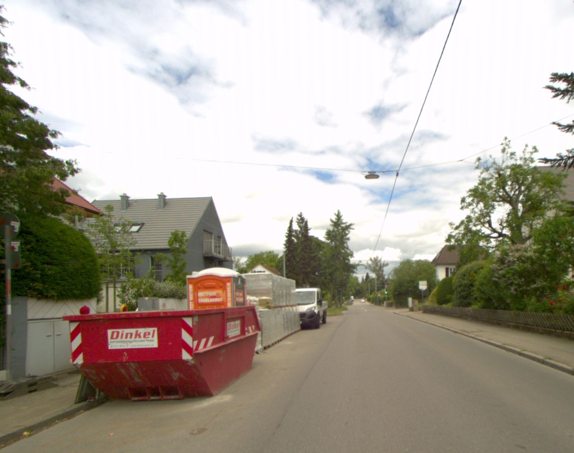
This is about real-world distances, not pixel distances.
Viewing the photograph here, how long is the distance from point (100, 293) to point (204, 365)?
4.74 meters

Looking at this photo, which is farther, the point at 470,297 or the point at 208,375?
the point at 470,297

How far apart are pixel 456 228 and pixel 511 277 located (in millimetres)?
10624

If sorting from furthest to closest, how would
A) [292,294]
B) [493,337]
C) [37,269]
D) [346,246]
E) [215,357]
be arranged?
[346,246] → [292,294] → [493,337] → [37,269] → [215,357]

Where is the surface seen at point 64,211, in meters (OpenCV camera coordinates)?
(-4.53, -0.20, 8.73)

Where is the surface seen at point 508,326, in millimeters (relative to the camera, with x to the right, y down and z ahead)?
(8616, 3738, 11922)

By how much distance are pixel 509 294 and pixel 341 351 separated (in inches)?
303

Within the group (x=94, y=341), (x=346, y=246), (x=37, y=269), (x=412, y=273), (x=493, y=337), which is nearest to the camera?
(x=94, y=341)

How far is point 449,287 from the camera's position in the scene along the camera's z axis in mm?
24990

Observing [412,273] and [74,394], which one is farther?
[412,273]

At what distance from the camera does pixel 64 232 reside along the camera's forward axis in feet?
28.0

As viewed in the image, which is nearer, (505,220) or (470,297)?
(470,297)

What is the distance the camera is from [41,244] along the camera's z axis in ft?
25.4

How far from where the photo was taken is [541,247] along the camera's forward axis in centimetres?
984

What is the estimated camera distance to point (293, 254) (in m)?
55.9

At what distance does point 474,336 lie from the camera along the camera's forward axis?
36.2ft

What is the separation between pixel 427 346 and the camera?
9.79 metres

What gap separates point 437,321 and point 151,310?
578 inches

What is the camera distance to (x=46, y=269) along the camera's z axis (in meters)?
7.70

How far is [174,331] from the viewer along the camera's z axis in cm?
500

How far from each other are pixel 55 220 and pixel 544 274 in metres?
14.7

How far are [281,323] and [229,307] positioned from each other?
5071 millimetres

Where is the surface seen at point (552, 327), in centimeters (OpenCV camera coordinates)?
(804, 293, 903)
